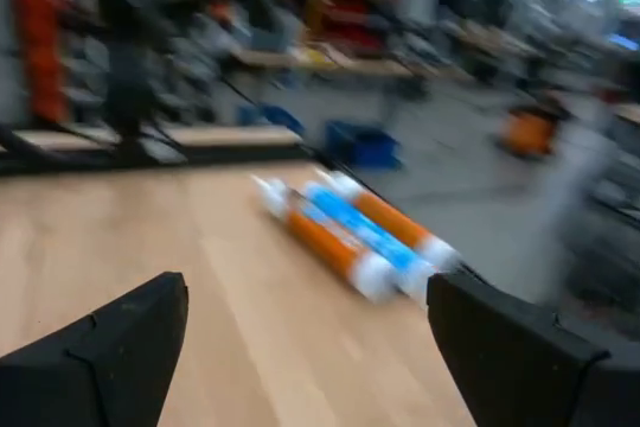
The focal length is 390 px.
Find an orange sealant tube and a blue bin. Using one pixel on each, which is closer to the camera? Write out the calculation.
Orange sealant tube: at (429, 247), depth: about 48.4 cm
Blue bin: at (360, 146), depth: about 273.6 cm
Compare the depths: 48.4 < 273.6
Closer to the camera: orange sealant tube
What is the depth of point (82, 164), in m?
0.599
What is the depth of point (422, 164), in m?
3.070
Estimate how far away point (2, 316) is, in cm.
36.2
